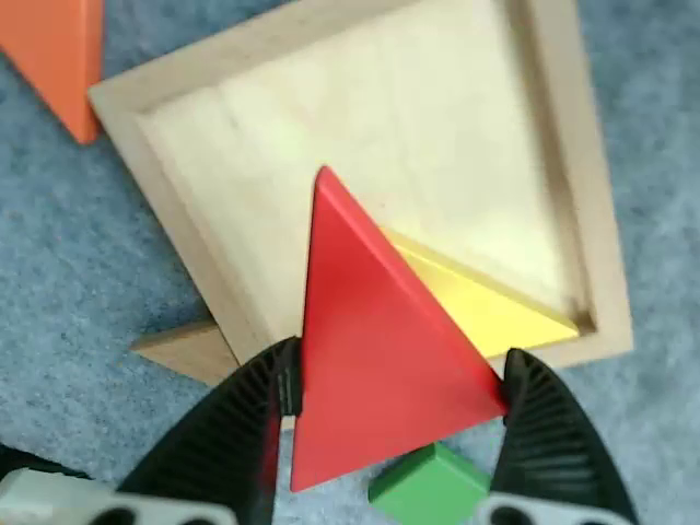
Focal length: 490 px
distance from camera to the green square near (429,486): 18.2 centimeters
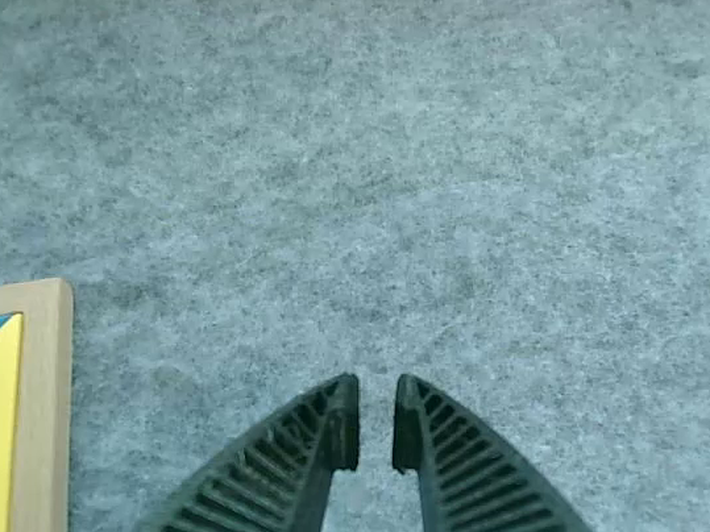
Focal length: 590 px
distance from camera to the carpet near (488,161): 20.2 centimeters
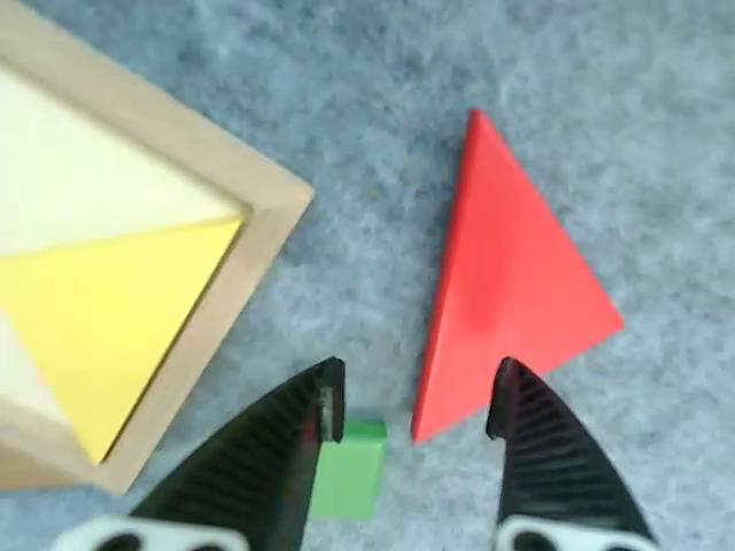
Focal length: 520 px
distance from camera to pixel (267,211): 12.4 centimeters
